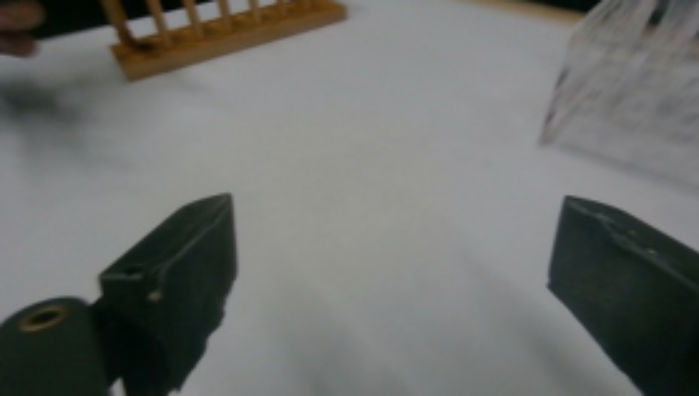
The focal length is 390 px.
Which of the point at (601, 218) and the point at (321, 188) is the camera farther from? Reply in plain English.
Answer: I'd go with the point at (321, 188).
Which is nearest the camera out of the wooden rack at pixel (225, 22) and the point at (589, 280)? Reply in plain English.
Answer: The point at (589, 280) is closer to the camera.
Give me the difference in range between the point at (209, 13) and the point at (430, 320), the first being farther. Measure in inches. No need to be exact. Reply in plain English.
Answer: 13 inches farther.
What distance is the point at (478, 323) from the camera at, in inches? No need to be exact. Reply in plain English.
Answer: The point at (478, 323) sits about 6 inches away.
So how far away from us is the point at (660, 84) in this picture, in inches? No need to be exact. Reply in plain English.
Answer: About 8 inches from the camera.
